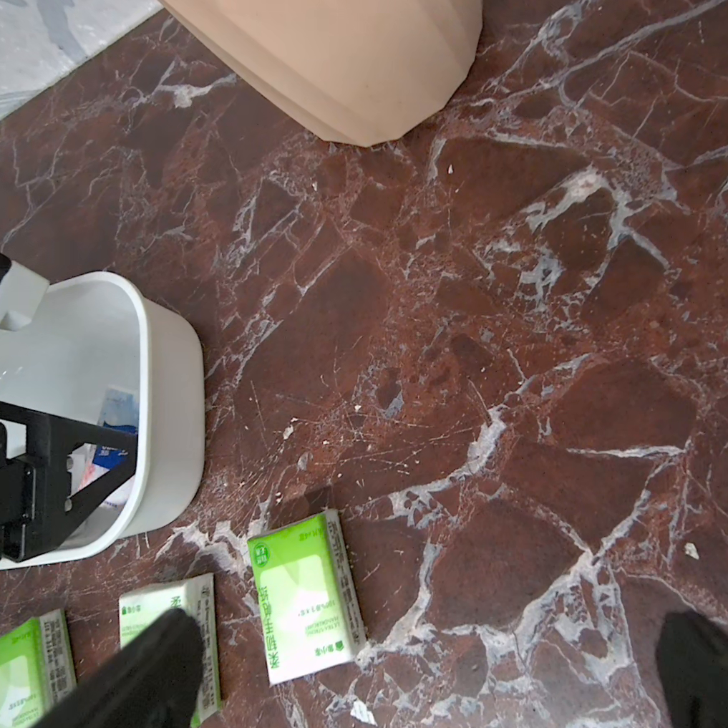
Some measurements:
In which direction and by how much should the end effector translate sideways to align with the box near (308, 603)? I need it in millimetres. Return JSON. Use signs: + is left. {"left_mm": 67}
how far forward along the tool axis is the box near (308, 603) relative to the finger tips
I need it in millimetres. Return JSON. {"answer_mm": 118}
